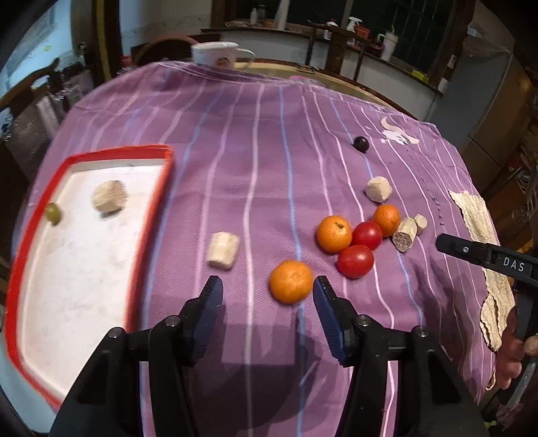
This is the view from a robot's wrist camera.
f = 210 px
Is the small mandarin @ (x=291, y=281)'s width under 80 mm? yes
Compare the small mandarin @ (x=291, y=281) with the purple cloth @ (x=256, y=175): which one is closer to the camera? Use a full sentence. The small mandarin @ (x=291, y=281) and the purple cloth @ (x=256, y=175) differ in depth, and the closer of them is the small mandarin.
